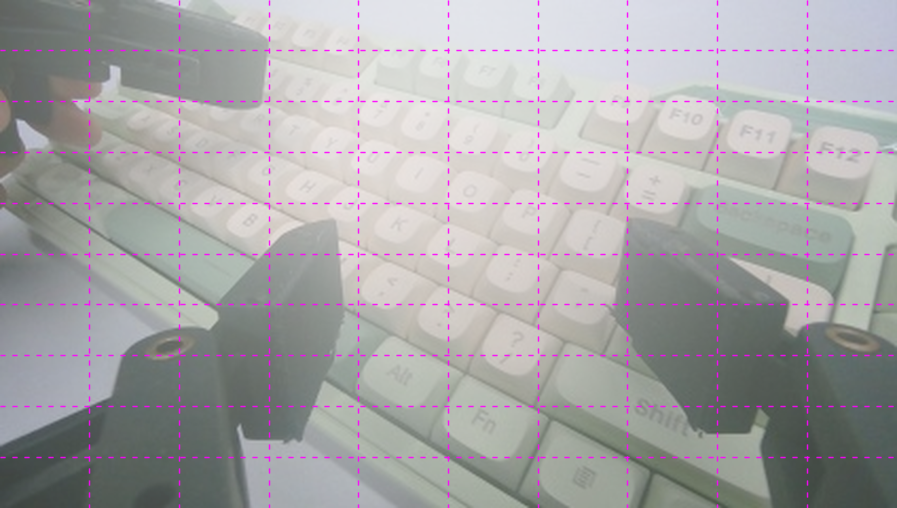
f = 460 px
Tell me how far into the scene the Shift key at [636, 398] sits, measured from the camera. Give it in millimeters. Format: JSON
{"answer_mm": 99}
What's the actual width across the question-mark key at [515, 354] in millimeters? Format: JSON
{"answer_mm": 17}
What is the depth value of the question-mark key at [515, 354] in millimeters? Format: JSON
{"answer_mm": 108}
